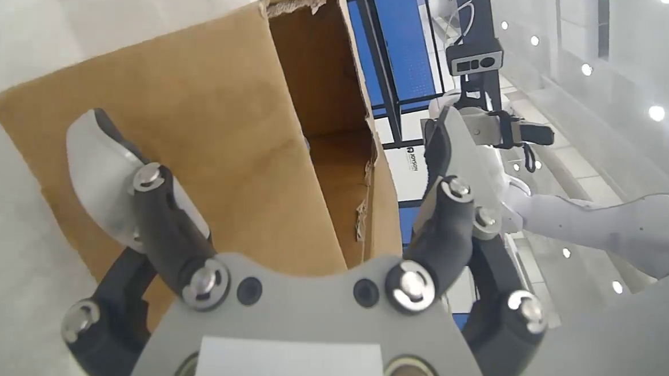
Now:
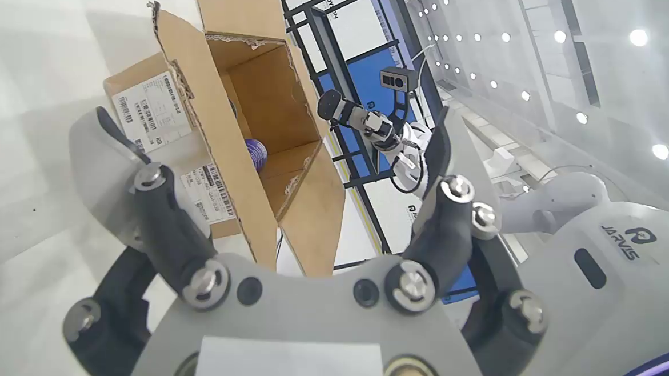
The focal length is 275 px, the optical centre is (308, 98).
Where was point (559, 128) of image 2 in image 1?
[560, 77]
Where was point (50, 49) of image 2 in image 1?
out of view
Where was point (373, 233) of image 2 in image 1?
hidden
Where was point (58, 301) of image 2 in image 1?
out of view
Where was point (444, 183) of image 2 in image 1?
on the gripper
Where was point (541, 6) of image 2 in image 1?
out of view
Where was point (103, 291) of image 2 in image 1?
on the gripper
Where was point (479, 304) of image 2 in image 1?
on the gripper
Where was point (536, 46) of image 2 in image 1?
out of view
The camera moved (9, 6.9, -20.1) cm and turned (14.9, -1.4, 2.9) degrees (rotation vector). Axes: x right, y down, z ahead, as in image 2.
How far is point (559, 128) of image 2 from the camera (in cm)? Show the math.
In image 1: (560, 77)
Lens distortion: too large to triangulate
Depth by eye: about 464.9 cm
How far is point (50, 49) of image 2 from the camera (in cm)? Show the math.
In image 1: out of view, so can't triangulate
Depth by eye: about 29.0 cm
